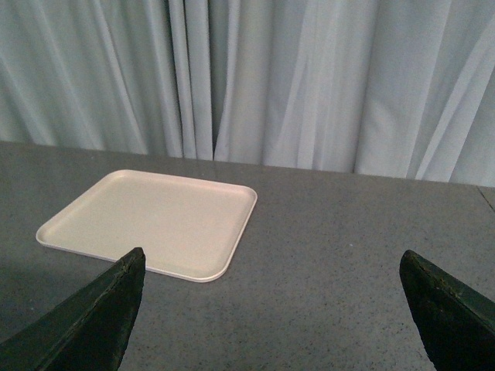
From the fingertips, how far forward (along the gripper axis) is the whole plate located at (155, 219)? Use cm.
~33.8 cm
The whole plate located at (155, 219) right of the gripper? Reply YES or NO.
NO
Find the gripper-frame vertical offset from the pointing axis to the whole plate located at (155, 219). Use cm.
22.9 cm down
